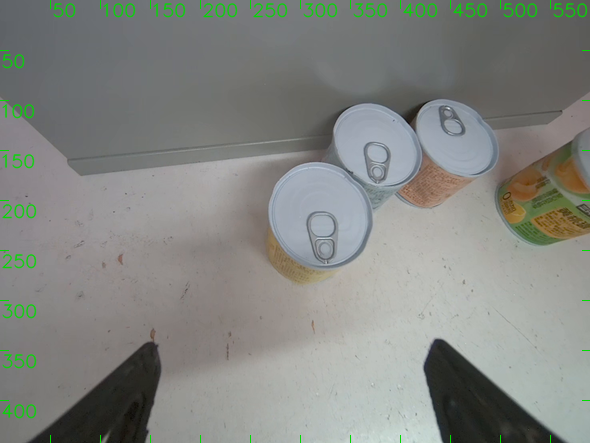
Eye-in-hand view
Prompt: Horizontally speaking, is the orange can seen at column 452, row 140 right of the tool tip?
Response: yes

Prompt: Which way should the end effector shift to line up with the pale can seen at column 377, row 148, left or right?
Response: right

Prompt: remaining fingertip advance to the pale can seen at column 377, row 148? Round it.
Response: 15 centimeters

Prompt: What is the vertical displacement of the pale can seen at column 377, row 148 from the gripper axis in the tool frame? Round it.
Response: up: 3 centimeters

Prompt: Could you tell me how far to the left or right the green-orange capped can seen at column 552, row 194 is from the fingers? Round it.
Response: right: 23 centimeters

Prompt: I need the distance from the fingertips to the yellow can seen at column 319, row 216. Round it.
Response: 11 centimeters

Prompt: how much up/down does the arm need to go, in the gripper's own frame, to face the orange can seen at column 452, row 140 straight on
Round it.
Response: up: 3 centimeters

